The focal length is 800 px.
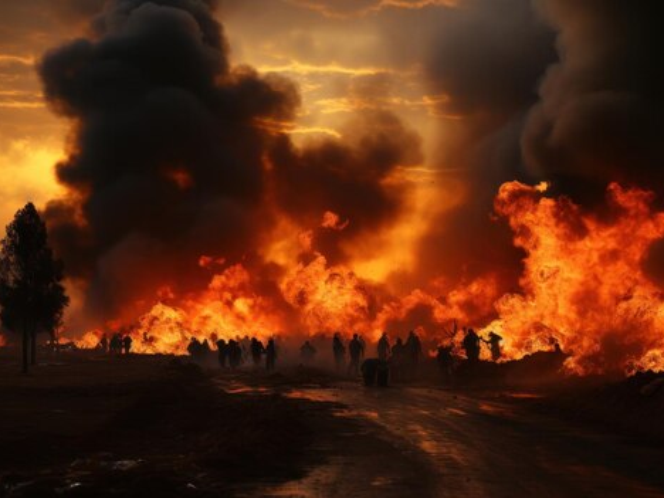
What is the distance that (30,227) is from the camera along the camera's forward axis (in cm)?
4951

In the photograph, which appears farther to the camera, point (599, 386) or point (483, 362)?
point (483, 362)

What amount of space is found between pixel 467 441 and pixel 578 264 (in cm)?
3134

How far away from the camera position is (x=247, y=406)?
26.5 m

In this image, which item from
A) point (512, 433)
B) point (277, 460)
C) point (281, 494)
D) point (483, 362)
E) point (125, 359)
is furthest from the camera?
point (125, 359)

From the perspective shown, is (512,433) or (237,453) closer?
(237,453)

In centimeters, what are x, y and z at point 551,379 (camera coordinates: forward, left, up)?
(4076, -1123, -669)

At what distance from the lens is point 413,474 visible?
14.7m

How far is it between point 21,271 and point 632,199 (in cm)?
3699

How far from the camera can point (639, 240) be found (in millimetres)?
45914

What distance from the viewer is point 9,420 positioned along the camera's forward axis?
21329mm

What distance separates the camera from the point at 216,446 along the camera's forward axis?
1794 centimetres

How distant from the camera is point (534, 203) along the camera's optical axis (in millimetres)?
54009

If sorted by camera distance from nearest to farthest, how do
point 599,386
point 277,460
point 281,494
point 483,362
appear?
point 281,494, point 277,460, point 599,386, point 483,362

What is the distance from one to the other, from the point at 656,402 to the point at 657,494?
12.0 metres

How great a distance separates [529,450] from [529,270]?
33988 millimetres

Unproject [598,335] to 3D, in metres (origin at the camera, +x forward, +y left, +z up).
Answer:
(43.68, -14.64, -4.77)

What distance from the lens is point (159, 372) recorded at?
4329cm

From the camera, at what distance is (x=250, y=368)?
194 ft

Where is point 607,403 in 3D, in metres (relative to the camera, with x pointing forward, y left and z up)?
(26.83, -9.33, -5.24)

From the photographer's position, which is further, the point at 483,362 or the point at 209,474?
the point at 483,362

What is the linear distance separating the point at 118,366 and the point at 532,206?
28698 mm

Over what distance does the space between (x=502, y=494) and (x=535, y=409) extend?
51.7ft
